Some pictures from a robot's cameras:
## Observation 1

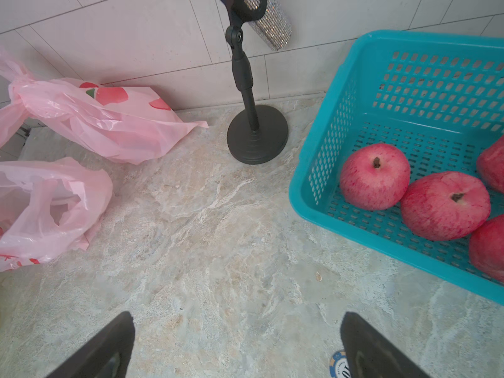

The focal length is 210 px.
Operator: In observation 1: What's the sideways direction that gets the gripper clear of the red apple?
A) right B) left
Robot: B) left
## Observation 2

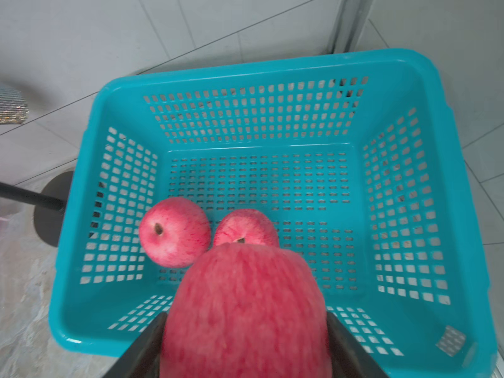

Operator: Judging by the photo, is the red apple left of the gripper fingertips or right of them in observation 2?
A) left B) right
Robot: A) left
